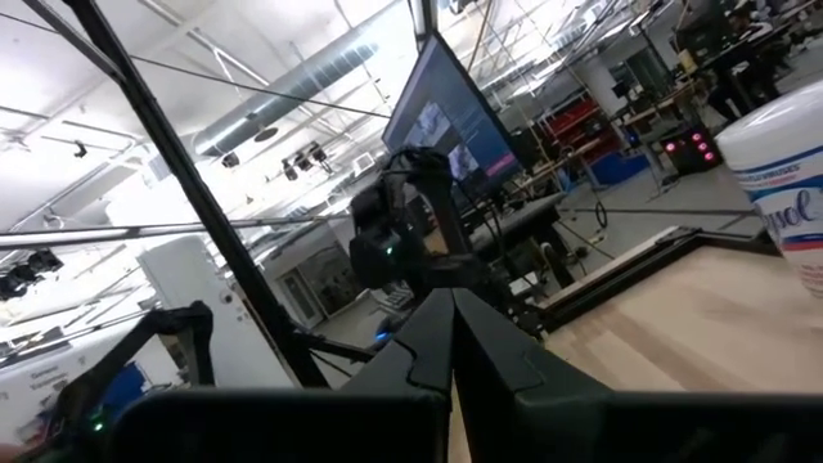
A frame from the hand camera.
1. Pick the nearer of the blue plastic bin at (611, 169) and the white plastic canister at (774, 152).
the white plastic canister
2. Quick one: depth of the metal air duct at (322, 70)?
152.8 inches
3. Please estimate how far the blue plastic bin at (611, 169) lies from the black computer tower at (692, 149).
38.8 inches
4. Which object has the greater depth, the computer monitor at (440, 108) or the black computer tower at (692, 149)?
the black computer tower
